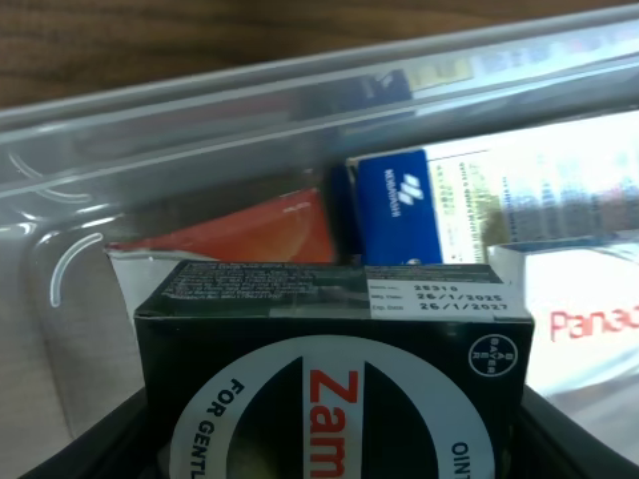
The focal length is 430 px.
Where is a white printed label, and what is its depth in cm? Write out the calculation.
Location: (405, 300)
Edges: (370, 299), (519, 301)
Apparent size = √((519 − 370)² + (301 − 299)²) = 149 px
Real size ≈ 2.4 cm
Distance = focal length × real size / apparent size = 430 × 2.4 / 149 = 6.9 cm
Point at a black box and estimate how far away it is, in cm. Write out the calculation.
Location: (334, 371)
Edges: (144, 369), (525, 369)
Apparent size = 525 − 144 = 381 px
Real size ≈ 6.0 cm
Distance = focal length × real size / apparent size = 430 × 6.0 / 381 = 6.8 cm
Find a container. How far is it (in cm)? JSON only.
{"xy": [29, 184], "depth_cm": 15.8}
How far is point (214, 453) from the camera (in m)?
0.07
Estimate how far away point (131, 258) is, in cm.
13.2
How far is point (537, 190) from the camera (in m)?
0.17
